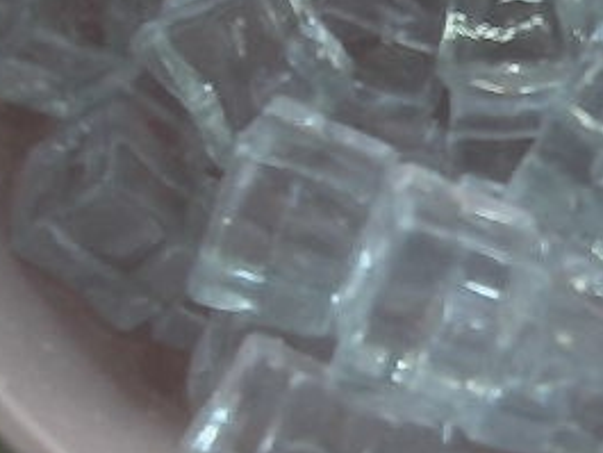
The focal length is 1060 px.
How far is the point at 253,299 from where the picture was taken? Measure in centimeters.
16.7
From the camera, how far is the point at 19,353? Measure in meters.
0.149
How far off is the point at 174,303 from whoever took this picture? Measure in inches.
7.0
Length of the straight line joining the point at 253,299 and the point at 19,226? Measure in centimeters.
4.0
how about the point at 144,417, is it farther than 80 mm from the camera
Yes
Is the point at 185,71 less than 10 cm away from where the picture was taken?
No
